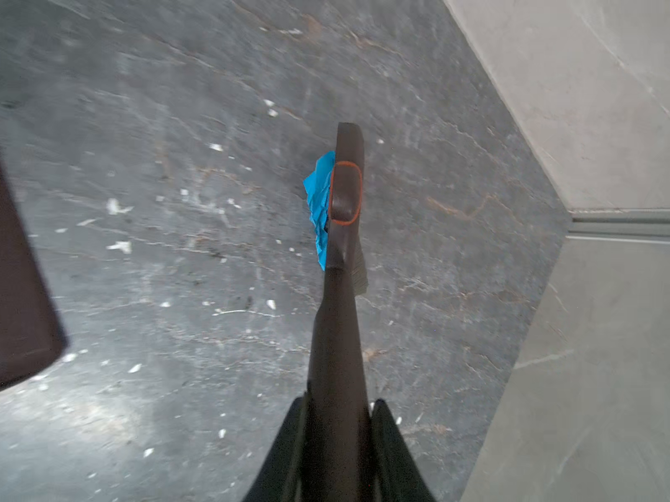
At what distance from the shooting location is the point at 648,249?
0.41 m

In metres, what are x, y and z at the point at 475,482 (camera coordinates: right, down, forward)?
(0.222, 0.340, 0.437)

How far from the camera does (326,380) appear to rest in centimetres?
9.1

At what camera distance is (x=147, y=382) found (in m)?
0.20

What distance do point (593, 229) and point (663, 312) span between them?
5.67 inches

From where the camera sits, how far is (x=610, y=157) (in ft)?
1.22

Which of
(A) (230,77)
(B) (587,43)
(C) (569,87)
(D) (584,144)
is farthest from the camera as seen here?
(D) (584,144)

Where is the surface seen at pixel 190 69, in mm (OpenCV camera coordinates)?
(-100, -118, 197)

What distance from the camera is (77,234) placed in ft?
0.58

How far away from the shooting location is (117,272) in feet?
0.62

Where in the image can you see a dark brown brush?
(345, 190)

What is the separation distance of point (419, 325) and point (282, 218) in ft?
0.65

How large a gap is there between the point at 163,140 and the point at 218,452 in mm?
230

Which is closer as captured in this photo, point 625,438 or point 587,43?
point 587,43

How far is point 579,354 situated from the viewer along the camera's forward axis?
41.9 cm

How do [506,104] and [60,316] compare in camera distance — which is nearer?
[60,316]

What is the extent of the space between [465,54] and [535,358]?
0.44m

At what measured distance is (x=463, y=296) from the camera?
354 mm
